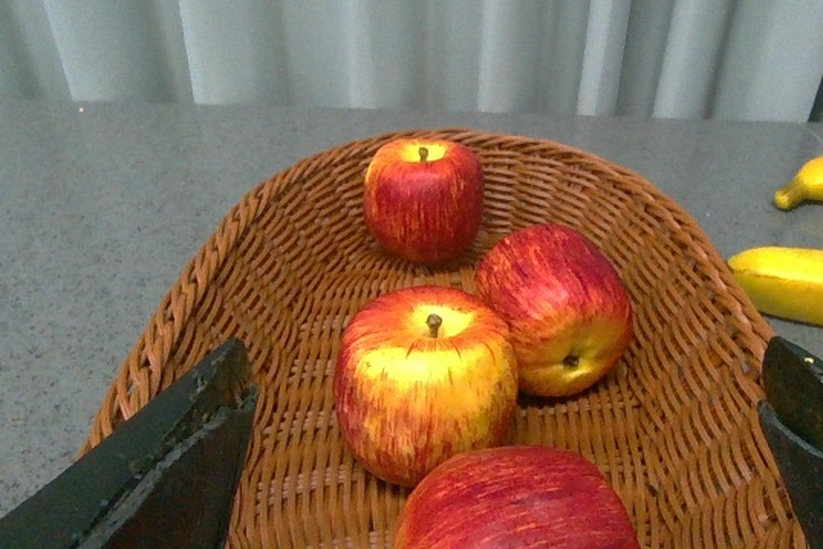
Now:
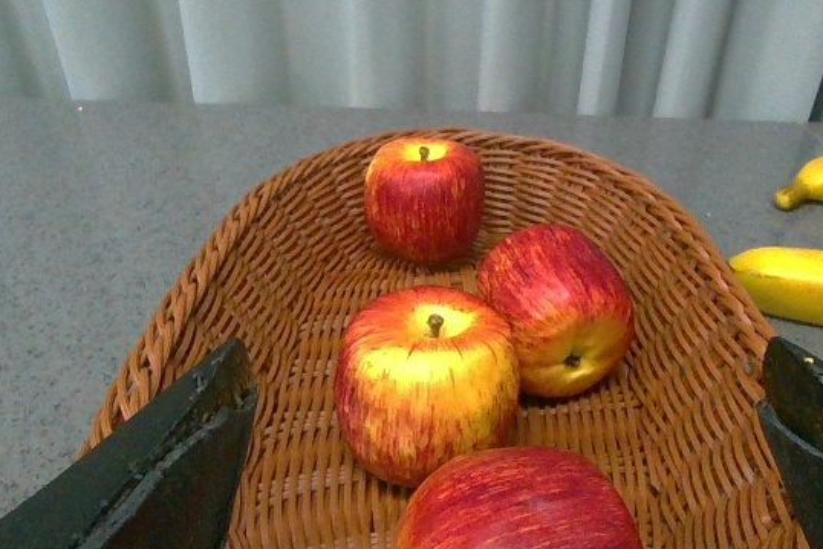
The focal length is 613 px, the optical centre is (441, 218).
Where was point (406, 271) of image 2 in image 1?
[405, 271]
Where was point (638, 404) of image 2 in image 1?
[637, 404]
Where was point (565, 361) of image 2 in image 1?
[563, 361]
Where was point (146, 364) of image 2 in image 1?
[146, 364]
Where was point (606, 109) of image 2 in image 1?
[606, 109]
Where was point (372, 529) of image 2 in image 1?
[371, 528]
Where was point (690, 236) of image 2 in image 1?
[689, 236]
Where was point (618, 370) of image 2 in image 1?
[617, 370]
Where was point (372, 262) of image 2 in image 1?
[372, 262]
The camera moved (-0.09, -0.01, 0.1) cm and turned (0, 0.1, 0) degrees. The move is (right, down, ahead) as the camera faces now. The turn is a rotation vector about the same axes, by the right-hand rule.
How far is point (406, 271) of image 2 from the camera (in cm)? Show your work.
Same point in image 1: (405, 271)
Lens distortion: small
Corrected for the turn = (405, 271) rotated by (0, -0.1, 0) degrees = (404, 271)
Disparity in x = 404 - 406 = -2 px, too small to triangulate
Estimated depth ≈ 36.1 cm
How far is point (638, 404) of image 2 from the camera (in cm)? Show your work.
Same point in image 1: (637, 404)
Lens distortion: small
Corrected for the turn = (637, 404) rotated by (0, -0.1, 0) degrees = (636, 404)
Disparity in x = 636 - 638 = -2 px, too small to triangulate
Estimated depth ≈ 27.4 cm
